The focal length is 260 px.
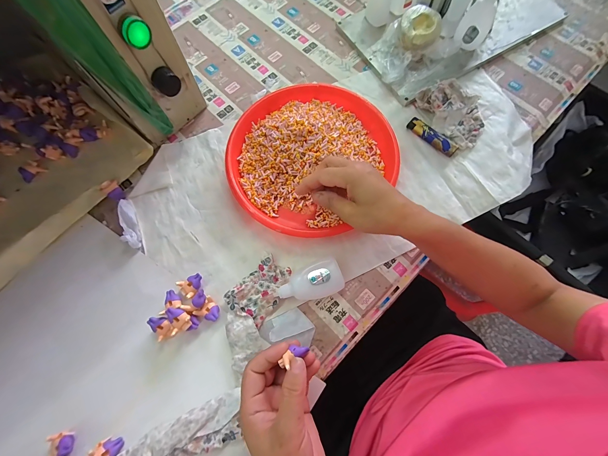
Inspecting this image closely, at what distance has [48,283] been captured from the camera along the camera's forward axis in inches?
13.24

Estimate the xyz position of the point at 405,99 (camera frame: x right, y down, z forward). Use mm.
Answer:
(161, -204, 415)

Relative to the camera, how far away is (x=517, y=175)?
0.37 m

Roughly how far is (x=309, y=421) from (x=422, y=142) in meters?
0.39

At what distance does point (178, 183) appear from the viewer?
38.4cm

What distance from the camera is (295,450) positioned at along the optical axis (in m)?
0.22

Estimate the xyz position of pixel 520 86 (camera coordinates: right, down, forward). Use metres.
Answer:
(0.350, -0.228, 0.423)

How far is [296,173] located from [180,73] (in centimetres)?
20.4

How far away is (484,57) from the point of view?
435mm

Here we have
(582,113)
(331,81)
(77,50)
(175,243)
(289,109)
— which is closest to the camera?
(77,50)

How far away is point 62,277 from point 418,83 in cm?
58.8

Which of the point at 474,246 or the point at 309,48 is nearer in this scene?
the point at 474,246

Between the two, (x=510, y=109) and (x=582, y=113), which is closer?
(x=510, y=109)

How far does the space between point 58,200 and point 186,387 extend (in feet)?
1.00

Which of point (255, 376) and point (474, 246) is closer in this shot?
point (255, 376)

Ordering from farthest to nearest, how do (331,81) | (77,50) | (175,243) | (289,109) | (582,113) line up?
1. (582,113)
2. (331,81)
3. (289,109)
4. (175,243)
5. (77,50)

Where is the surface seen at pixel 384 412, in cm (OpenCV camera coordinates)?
(10.1, 23.1, 32.8)

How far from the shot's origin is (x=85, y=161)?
0.38 metres

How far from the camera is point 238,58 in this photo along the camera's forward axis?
456 millimetres

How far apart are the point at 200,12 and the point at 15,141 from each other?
0.37 metres

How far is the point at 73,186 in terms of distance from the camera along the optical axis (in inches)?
14.46

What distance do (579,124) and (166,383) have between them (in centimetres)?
98.5

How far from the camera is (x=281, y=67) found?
0.45 meters
